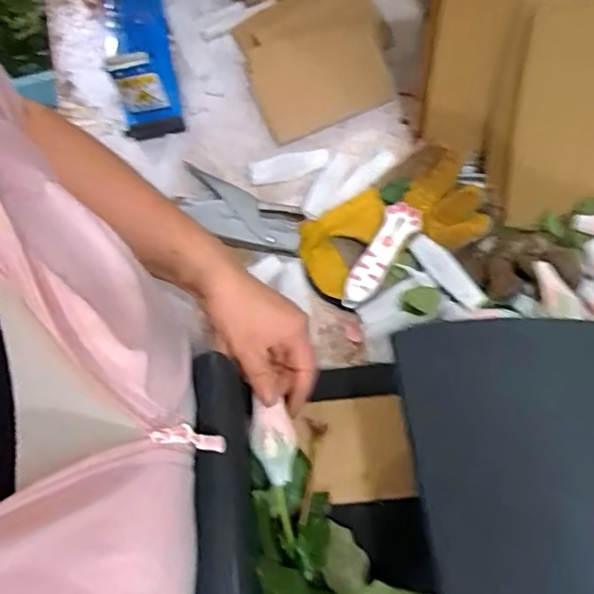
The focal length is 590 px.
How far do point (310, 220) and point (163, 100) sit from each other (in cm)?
19.5

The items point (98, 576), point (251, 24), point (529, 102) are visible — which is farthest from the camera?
point (251, 24)

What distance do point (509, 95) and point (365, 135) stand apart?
15.6 cm

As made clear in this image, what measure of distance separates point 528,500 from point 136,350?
0.249 m

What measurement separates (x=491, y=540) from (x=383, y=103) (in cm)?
45.1

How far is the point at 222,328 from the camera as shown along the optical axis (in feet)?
1.508

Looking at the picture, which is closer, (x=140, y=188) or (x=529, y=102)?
(x=140, y=188)

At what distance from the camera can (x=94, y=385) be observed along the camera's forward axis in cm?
27.9

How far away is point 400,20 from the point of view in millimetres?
675

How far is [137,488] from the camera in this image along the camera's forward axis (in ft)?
0.924

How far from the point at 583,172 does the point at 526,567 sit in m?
0.401

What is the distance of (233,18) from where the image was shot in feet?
2.122

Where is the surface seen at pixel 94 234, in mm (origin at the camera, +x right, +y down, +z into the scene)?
(-105, -33, 308)

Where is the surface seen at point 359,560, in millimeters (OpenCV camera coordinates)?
(49, 202, 466)

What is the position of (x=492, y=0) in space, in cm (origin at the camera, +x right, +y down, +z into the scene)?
(16.4, -24.9, 47.1)

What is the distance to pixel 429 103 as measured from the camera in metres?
0.573

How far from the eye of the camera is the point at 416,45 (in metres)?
0.673

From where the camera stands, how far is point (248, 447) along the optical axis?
1.502 ft

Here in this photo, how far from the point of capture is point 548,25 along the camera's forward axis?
482 millimetres

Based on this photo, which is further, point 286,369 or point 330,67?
point 330,67

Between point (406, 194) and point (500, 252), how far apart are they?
0.109m

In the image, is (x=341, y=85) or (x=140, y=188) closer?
(x=140, y=188)

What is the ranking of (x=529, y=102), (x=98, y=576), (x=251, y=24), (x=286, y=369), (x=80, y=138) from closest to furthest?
(x=98, y=576) < (x=80, y=138) < (x=286, y=369) < (x=529, y=102) < (x=251, y=24)
